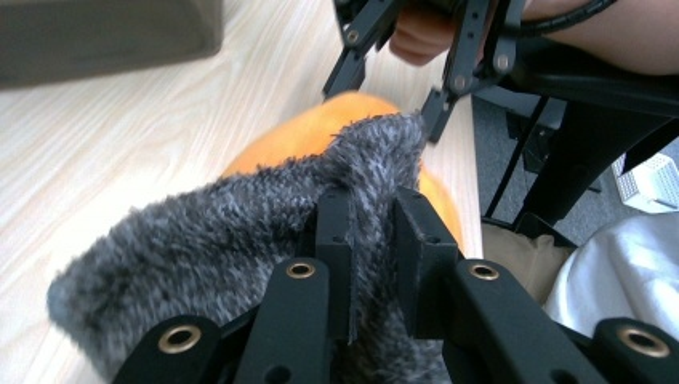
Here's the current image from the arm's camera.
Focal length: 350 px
(1) What's the depth of the spot at pixel [13, 184] in this frame? [centimetres] Answer in JSON.
Solution: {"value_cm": 21.3}
(2) Checking: how far is the spot at pixel [274, 66] from my camera right now? [centimetres] Answer in JSON.
Solution: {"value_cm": 32.9}
(3) Which is the far one, the spot at pixel [582, 210] or the spot at pixel [239, 58]? Answer in JSON.
Solution: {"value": "spot at pixel [582, 210]"}
(4) Please identify which of the spot at pixel [29, 327] and the spot at pixel [462, 346] is nearest the camera. Answer in JSON.
Solution: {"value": "spot at pixel [462, 346]"}
